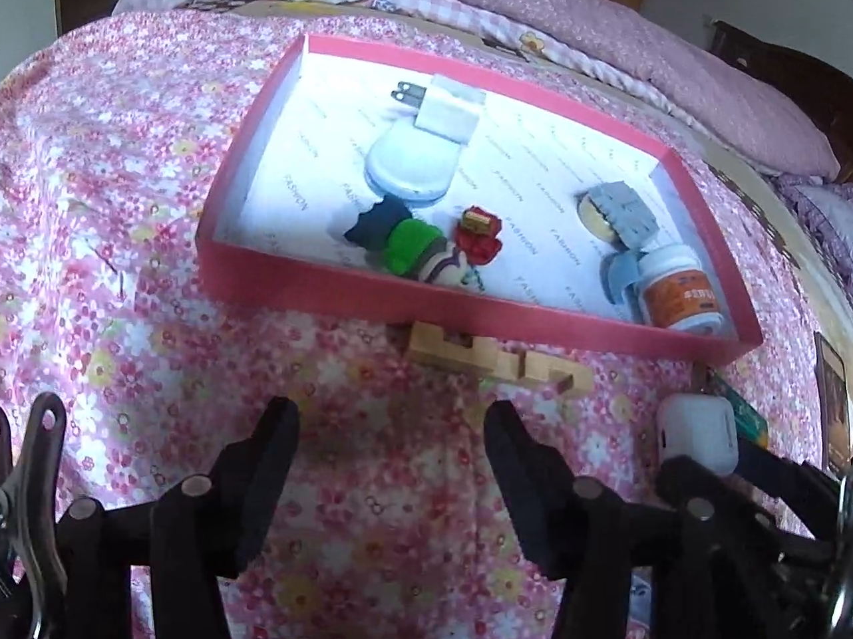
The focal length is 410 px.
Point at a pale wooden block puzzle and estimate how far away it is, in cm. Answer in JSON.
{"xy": [492, 360], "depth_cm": 14.4}
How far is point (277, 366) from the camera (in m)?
0.134
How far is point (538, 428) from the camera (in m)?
0.140
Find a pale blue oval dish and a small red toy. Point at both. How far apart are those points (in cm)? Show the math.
Pale blue oval dish: pixel (412, 164), depth ≈ 17.8 cm
Small red toy: pixel (479, 237), depth ≈ 16.7 cm
Difference across the image ≈ 4.5 cm
Depth difference = 17.8 − 16.7 = 1.1 cm
Total distance = √(difference across the image² + depth difference²) = √(4.5² + 1.1²) = 4.6 cm
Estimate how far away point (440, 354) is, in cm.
13.9
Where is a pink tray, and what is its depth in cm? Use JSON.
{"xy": [339, 294], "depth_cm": 13.2}
